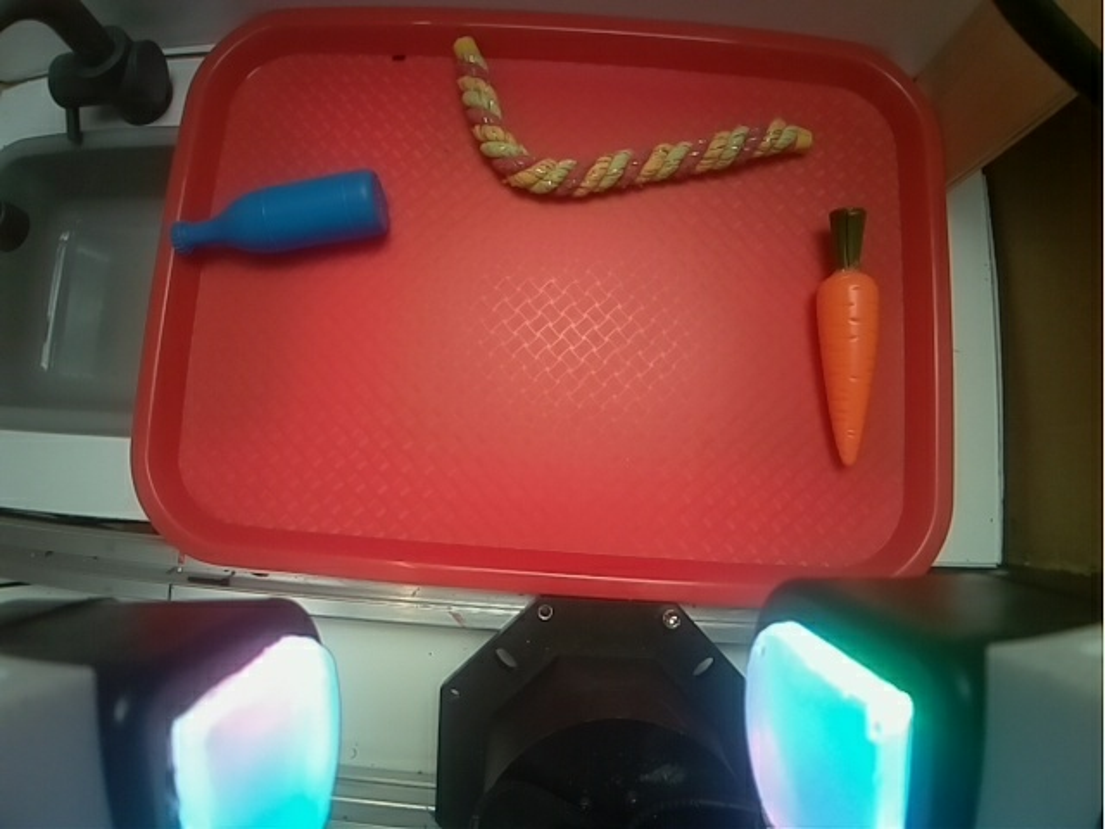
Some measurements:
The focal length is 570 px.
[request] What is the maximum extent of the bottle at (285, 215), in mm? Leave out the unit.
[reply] 115
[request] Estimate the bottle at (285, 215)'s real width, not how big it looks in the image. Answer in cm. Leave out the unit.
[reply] 3.3
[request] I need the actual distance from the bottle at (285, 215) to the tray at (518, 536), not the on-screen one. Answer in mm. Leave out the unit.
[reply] 200
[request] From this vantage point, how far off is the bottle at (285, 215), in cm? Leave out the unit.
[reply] 28.1
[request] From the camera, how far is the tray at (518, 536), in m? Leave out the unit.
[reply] 0.292
